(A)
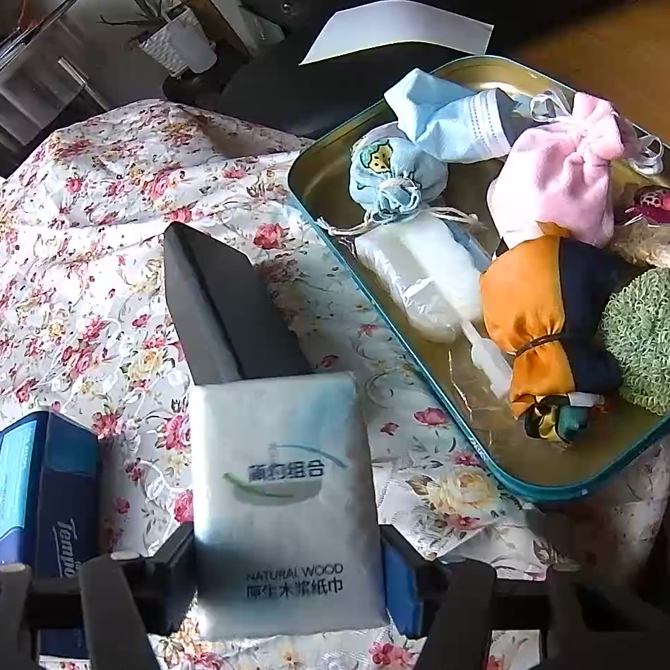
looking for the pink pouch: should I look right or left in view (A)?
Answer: right
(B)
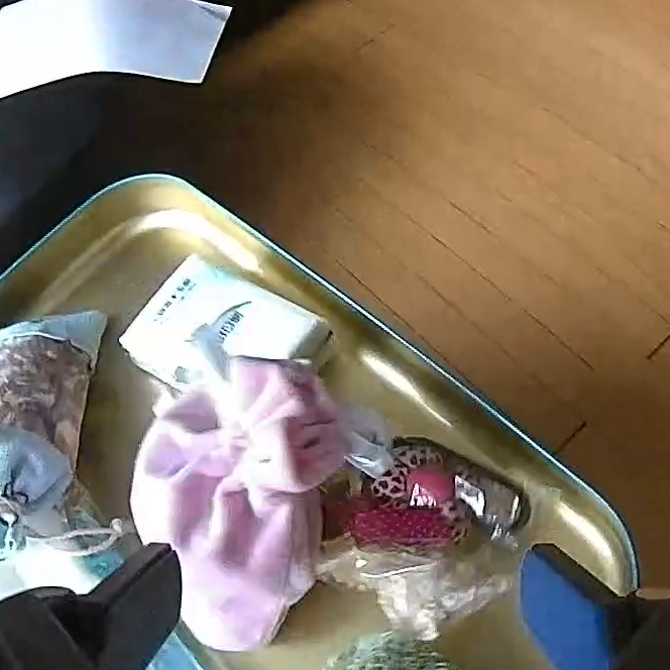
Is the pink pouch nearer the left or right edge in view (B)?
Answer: left
